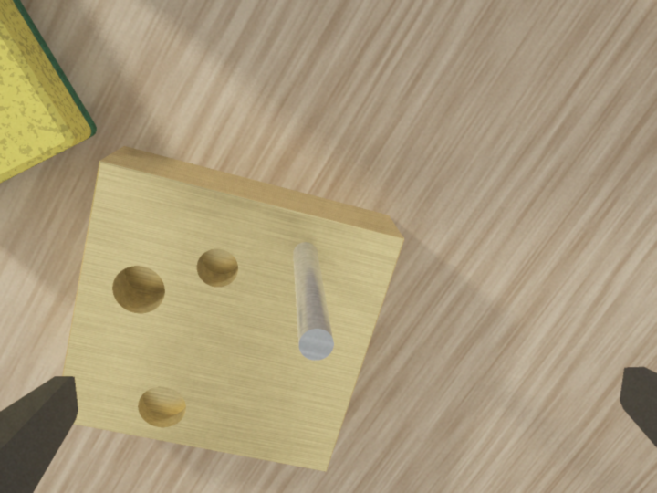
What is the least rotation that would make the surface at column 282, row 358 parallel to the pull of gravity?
approximately 90°
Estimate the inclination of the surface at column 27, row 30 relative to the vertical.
approximately 2°
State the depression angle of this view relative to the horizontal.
approximately 71°
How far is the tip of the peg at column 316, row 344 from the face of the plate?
approximately 0.07 metres
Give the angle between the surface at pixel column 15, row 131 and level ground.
approximately 0°
